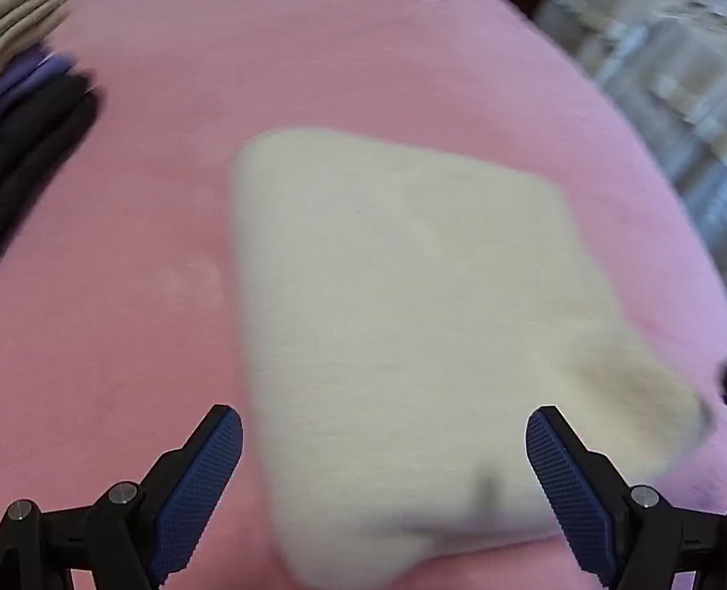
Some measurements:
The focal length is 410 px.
What's the distance to the spot at x=655, y=127 from the camera position (cm)?
About 84.7 cm

what is distance of the pink bed at x=53, y=384 to the camera
In cm, please.
About 23.2 cm

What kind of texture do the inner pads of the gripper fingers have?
Finely ridged or textured

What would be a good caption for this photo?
A robot gripper hovers over a pale folded cloth on a pink surface.

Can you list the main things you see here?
Cream cloth, pink covering, stack of folded fabrics, two gripper fingers

Could you tell me how far apart the spot at x=718, y=282 and the spot at x=393, y=16 really are (cm)?
About 71.5 cm

please estimate depth for the spot at x=308, y=94
In cm, please.
About 45.9 cm

